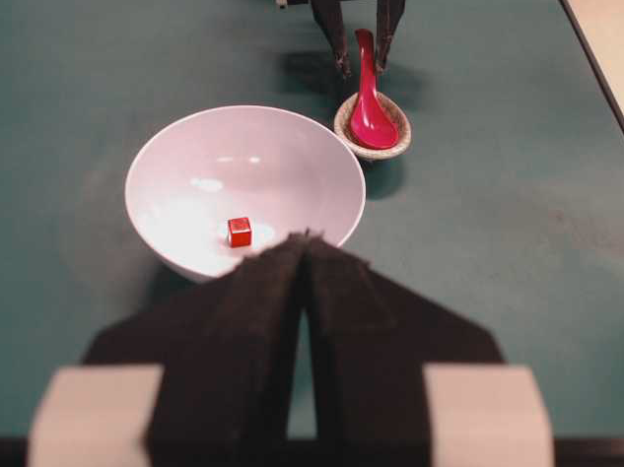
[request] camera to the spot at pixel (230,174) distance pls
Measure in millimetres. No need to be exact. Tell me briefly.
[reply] The spot at pixel (230,174) sits 417 millimetres from the camera.
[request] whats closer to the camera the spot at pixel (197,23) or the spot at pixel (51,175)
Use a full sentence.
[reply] Looking at the spot at pixel (197,23) and the spot at pixel (51,175), what sits nearer the lens is the spot at pixel (51,175).
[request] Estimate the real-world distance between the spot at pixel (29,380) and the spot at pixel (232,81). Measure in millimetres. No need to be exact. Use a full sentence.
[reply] Between the spot at pixel (29,380) and the spot at pixel (232,81), the distance is 282 millimetres.
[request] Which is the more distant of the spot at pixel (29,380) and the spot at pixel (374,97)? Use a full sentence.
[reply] Checking the spot at pixel (29,380) against the spot at pixel (374,97), the farther from the camera turns out to be the spot at pixel (374,97).
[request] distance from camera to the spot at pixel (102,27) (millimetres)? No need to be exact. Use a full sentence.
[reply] Measured from the camera, the spot at pixel (102,27) is 541 millimetres away.
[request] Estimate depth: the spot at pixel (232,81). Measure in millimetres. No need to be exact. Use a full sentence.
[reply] The distance between the lens and the spot at pixel (232,81) is 510 millimetres.
